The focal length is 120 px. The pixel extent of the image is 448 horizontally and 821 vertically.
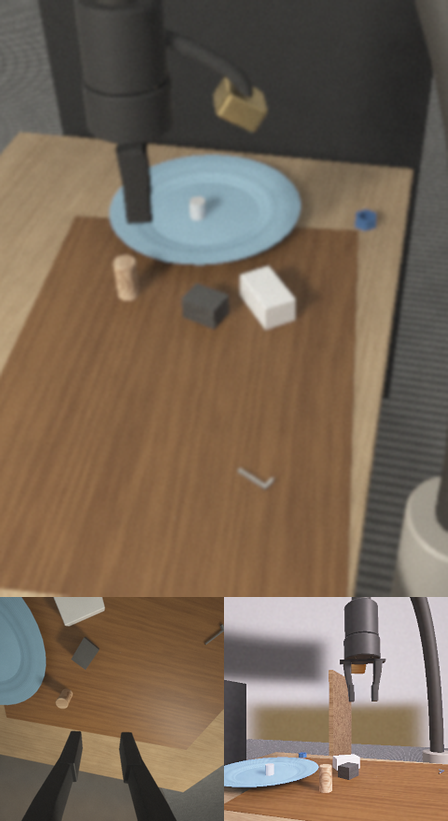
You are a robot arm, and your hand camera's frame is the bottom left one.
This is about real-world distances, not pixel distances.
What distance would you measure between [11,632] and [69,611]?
118mm

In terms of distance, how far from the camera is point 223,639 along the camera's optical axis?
249 millimetres

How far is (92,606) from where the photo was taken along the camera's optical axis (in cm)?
17.5

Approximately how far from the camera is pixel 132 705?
0.307 meters

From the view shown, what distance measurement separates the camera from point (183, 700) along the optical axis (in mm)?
311

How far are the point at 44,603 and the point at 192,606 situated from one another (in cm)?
23.9

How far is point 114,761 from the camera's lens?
1.390 feet

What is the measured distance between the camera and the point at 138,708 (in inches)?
12.34

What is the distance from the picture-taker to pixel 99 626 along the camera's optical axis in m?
0.216

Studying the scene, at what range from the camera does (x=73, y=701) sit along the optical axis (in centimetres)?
28.9

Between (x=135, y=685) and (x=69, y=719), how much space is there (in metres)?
0.185

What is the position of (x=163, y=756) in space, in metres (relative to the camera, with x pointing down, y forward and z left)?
(0.155, 0.423, -0.164)

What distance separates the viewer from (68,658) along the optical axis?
0.237m

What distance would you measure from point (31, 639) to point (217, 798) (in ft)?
9.756

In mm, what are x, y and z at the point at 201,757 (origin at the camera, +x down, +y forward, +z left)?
(157, 436, -286)

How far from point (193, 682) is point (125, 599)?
0.692 feet

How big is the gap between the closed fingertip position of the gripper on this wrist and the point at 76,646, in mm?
192

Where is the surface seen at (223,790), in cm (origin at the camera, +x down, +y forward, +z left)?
(116.4, 195.0, -156.6)

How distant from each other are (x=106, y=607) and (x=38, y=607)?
112 mm
